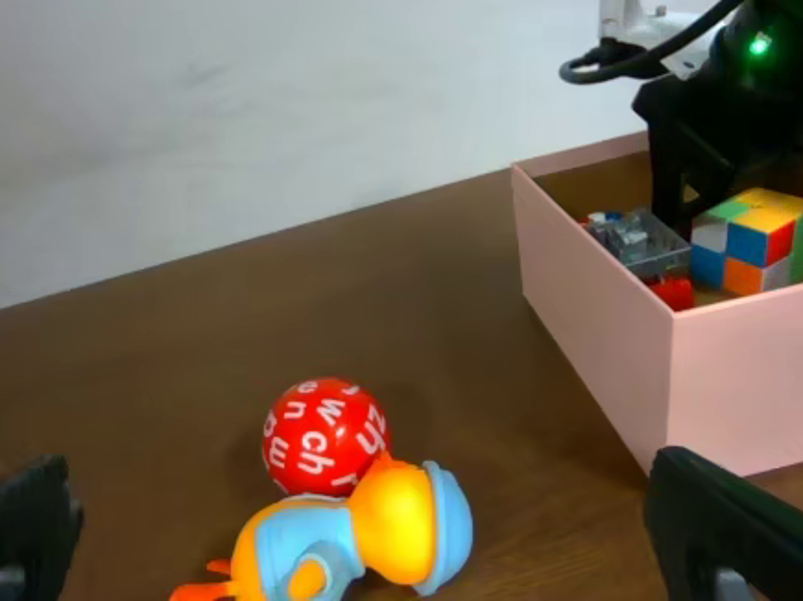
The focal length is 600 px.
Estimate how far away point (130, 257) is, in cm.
62.8
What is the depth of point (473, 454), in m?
0.32
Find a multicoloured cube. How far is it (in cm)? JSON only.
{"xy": [754, 240], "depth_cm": 33.5}
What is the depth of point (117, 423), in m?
0.41
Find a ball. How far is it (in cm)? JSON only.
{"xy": [325, 436], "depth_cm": 28.7}
